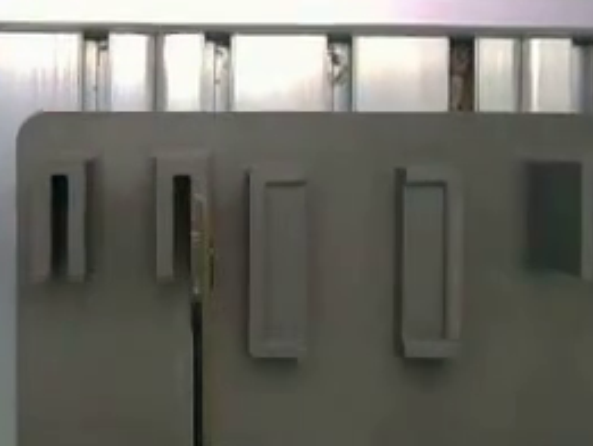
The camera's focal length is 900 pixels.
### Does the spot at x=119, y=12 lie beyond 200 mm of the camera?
yes

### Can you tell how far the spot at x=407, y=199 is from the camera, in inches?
11.3 in

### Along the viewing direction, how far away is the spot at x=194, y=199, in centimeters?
26.3 cm

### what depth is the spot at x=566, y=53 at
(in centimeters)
30.6 cm

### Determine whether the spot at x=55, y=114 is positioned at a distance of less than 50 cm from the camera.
yes

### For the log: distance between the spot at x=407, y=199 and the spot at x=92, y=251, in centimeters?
9.9 cm

